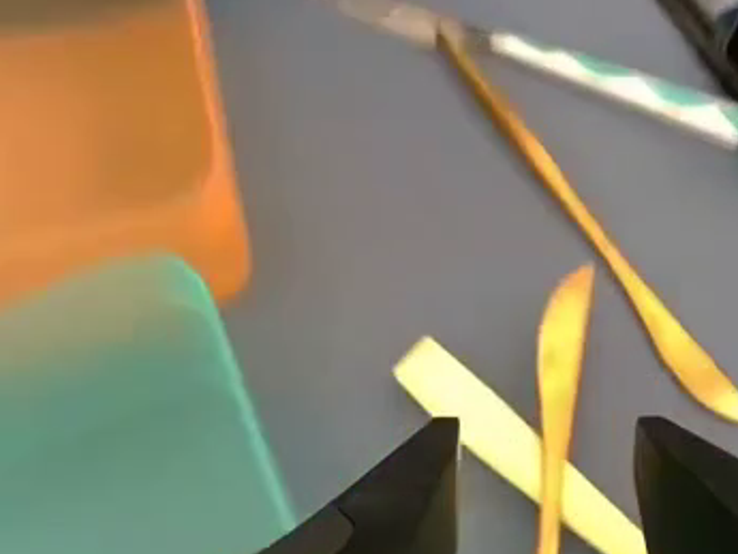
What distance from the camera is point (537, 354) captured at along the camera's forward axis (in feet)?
0.787

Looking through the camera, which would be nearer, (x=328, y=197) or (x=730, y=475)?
(x=730, y=475)

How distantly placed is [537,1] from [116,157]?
8.11 inches

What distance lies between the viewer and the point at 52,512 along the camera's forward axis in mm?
229

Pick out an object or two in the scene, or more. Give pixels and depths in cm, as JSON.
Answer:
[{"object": "longer gold knife", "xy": [593, 232], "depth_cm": 26.2}, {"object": "yellow handle", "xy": [508, 445], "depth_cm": 21.7}, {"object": "gold utensil", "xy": [552, 424], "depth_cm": 22.0}]

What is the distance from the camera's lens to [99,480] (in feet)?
0.764

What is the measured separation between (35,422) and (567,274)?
191 mm

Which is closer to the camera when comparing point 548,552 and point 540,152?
point 548,552

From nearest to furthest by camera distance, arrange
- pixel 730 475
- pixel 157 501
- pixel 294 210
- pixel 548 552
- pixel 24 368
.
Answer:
pixel 730 475 → pixel 548 552 → pixel 157 501 → pixel 24 368 → pixel 294 210

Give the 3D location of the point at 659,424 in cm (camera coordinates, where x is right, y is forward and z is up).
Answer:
(4.3, 9.7, -2.2)

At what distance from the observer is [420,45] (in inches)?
12.89

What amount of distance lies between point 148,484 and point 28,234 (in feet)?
0.378

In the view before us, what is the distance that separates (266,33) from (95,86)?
77 mm

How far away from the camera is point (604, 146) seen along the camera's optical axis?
0.287 meters

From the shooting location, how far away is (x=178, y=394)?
24.5 cm

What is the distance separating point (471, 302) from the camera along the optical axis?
0.835ft

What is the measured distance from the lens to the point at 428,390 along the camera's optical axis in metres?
0.228

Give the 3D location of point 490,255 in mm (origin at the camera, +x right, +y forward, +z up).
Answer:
(47, 265, 8)
